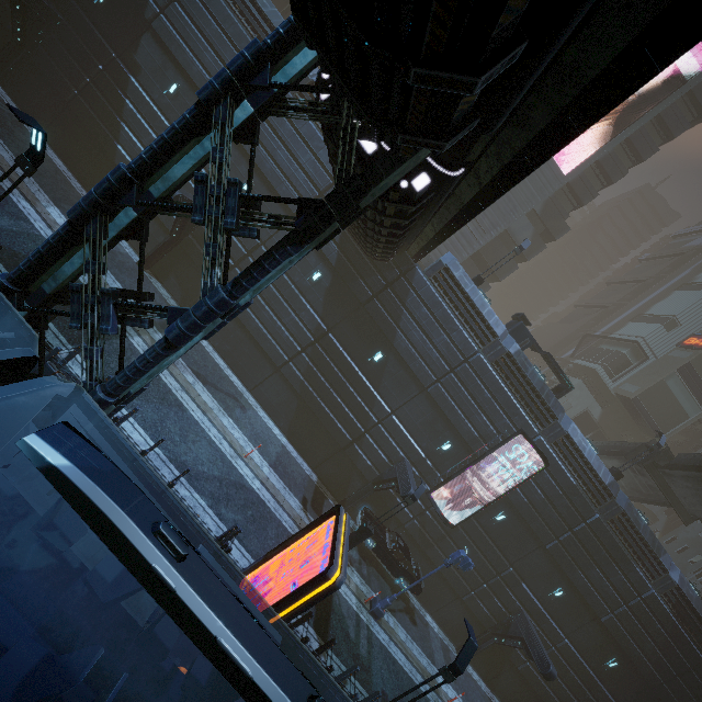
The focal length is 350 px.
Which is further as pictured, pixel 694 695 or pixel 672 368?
pixel 672 368

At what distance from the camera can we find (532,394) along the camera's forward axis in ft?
66.2

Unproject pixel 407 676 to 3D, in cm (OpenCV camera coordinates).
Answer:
(254, 1463, 1579)

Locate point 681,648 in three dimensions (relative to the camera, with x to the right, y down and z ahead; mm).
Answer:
(20198, 18188, 21438)

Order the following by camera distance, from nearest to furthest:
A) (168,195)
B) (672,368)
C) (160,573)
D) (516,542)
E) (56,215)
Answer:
1. (160,573)
2. (168,195)
3. (56,215)
4. (516,542)
5. (672,368)

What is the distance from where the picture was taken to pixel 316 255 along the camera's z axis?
1936cm

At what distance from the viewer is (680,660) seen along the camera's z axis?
2155 centimetres

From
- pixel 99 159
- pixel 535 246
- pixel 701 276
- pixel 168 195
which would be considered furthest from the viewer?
pixel 701 276

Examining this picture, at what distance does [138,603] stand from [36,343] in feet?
24.4

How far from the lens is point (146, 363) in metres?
6.43

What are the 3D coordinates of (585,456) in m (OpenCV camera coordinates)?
(13.74, 6.21, 20.59)

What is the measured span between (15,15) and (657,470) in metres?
44.4

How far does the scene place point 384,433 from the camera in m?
20.4

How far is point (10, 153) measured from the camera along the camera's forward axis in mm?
15641

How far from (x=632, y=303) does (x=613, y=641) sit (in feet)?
130

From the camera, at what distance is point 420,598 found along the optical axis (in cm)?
2197

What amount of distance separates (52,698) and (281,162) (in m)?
20.2

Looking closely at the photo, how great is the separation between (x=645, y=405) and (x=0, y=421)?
156 feet

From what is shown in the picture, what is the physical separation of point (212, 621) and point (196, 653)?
19.3 ft

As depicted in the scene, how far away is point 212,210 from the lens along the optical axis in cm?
598

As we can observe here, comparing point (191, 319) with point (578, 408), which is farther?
point (578, 408)

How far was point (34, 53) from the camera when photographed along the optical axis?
60.2ft
